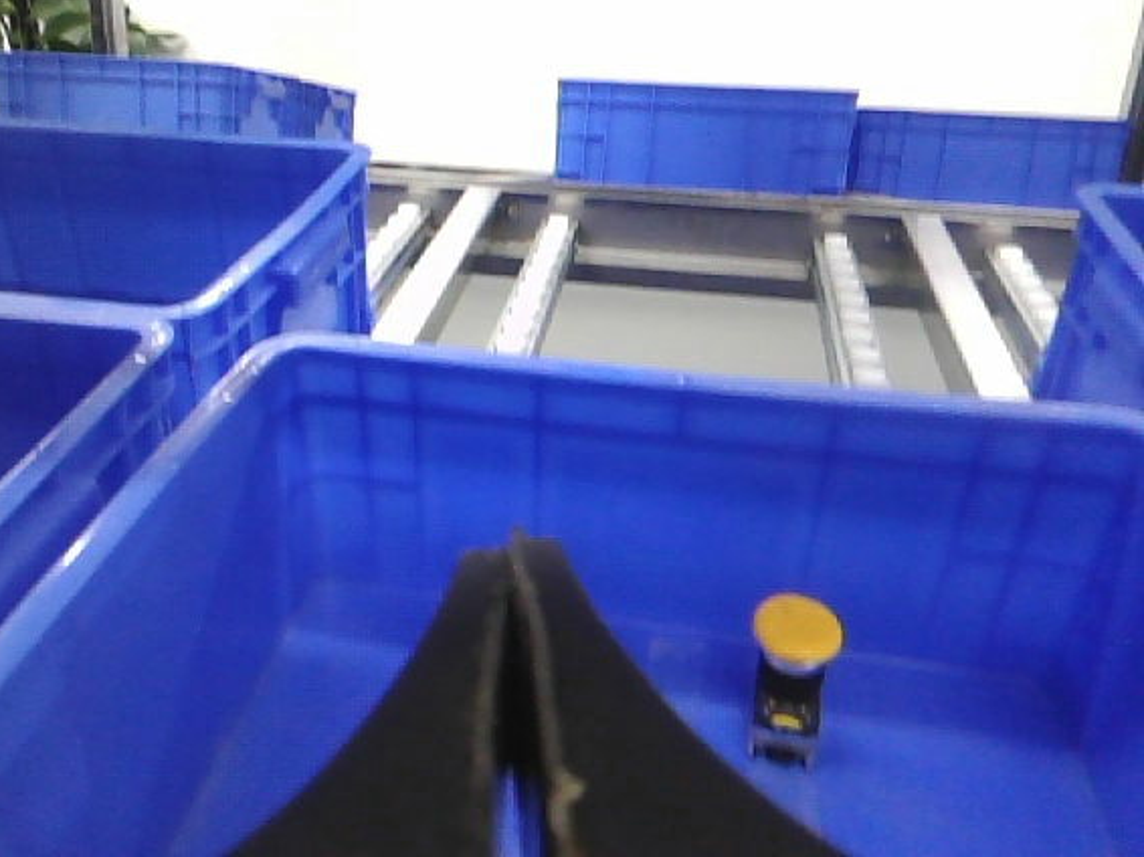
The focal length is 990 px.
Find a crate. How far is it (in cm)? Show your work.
Position in the image: (714, 138)
Endpoints: (557, 131), (850, 144)
Span in the image = √((850 − 557)² + (144 − 131)²) = 293 px
Real span ≈ 41.6 cm
Distance from the camera = focal length × real span ÷ span in the image = 990 × 41.6 ÷ 293 = 140.6 cm
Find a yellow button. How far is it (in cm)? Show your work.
Position in the image: (795, 629)
Endpoints: (754, 630), (841, 630)
Span in the image = 841 − 754 = 87 px
Real span ≈ 3.8 cm
Distance from the camera = focal length × real span ÷ span in the image = 990 × 3.8 ÷ 87 = 43.2 cm
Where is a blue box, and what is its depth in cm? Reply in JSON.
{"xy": [49, 87], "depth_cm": 162.7}
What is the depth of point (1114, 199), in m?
0.698
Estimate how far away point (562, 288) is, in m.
1.138
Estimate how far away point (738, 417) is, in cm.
47.2
